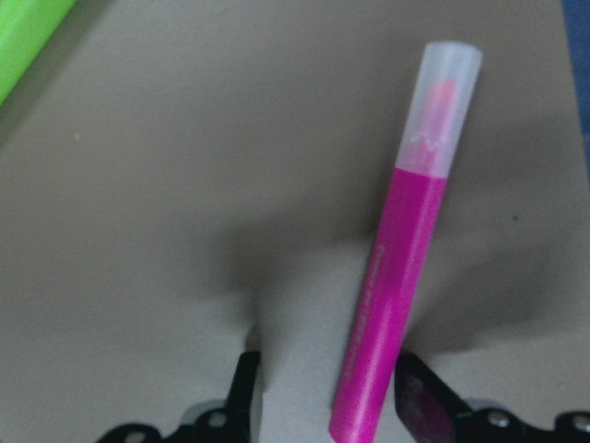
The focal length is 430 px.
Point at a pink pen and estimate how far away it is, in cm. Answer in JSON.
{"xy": [449, 68], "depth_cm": 11.4}
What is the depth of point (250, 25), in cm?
12.8
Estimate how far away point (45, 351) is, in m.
0.159
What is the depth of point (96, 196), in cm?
14.5
